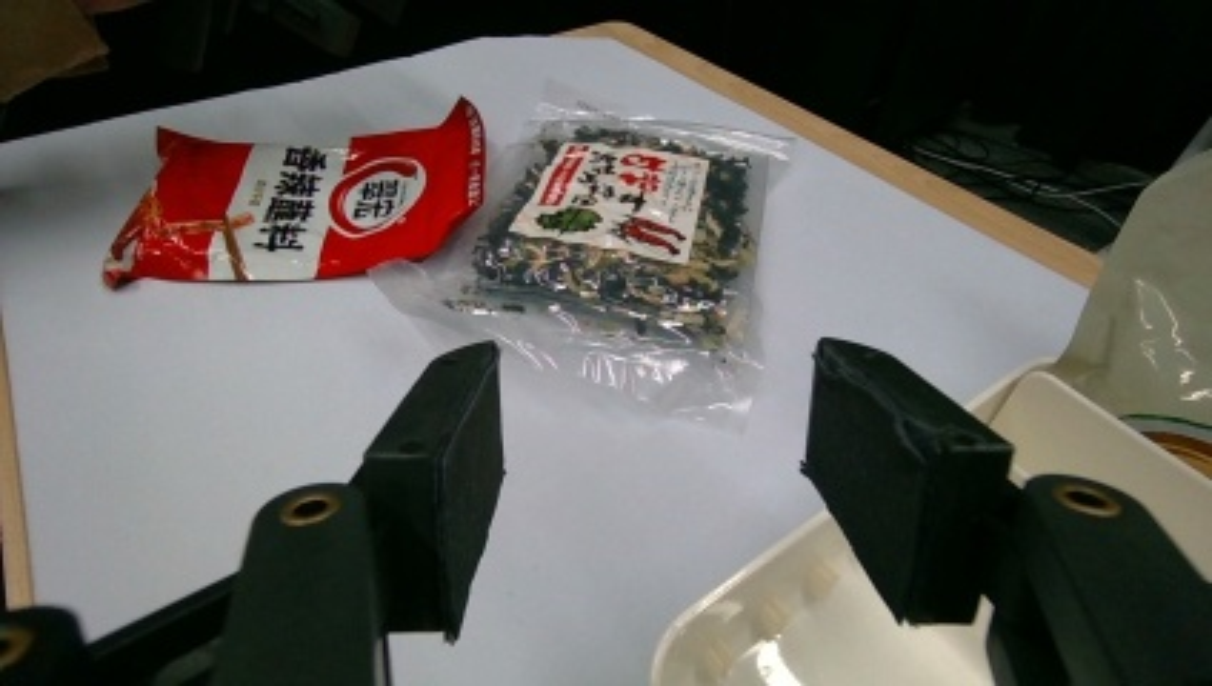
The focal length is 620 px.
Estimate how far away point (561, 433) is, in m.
0.281
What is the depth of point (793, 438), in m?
0.282
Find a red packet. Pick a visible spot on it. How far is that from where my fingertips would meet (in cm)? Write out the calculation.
Where the fingertips would meet: pixel (654, 379), depth ≈ 11.2 cm
Red packet: pixel (258, 210), depth ≈ 37.9 cm
Ahead = object depth - fingertip depth = 37.9 - 11.2 = 26.7 cm
Right of the fingertips ≈ -22.1 cm
Down from the fingertips ≈ -8.8 cm
Total distance = sqrt(ahead^2 + right^2 + down^2) = sqrt(26.7^2 + (-22.1)^2 + (-8.8)^2) = 35.8 cm
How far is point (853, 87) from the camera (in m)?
1.496
